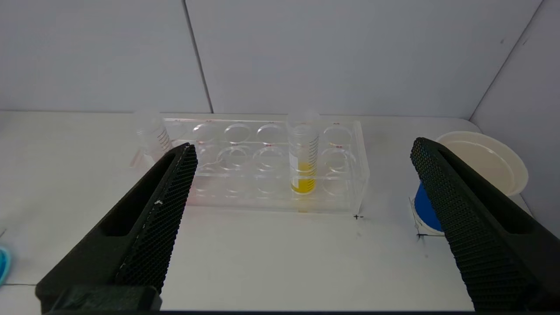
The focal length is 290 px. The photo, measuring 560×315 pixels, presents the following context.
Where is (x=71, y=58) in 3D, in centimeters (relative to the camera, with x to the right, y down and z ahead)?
(-29.2, -14.2, 39.1)

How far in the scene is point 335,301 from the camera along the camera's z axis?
0.864 ft

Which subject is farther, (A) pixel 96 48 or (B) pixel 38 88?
(B) pixel 38 88

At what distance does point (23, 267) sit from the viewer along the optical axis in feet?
0.95

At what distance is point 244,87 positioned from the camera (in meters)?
0.41

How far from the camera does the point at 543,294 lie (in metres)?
0.06

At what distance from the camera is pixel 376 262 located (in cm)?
28.6

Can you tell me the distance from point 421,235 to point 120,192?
0.35 m

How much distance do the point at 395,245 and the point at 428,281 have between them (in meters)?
0.04

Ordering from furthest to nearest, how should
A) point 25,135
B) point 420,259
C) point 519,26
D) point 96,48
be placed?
point 25,135 > point 96,48 > point 519,26 > point 420,259

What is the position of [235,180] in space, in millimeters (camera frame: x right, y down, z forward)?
(-57, 23, 344)

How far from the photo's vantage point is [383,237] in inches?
11.96

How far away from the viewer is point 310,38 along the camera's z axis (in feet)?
1.15

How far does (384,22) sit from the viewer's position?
33.2 centimetres

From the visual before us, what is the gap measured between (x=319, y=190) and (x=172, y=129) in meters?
0.18

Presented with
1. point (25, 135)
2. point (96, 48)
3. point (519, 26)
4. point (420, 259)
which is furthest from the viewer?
point (25, 135)

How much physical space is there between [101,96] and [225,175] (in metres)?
0.26

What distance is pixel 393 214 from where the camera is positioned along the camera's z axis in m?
0.32

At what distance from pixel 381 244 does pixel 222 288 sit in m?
0.17

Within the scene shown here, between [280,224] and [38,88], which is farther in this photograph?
[38,88]

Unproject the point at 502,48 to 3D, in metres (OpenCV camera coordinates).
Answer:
(0.271, -0.139, 0.347)

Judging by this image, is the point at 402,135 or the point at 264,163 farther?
the point at 402,135

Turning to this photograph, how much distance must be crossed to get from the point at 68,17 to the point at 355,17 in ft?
1.14
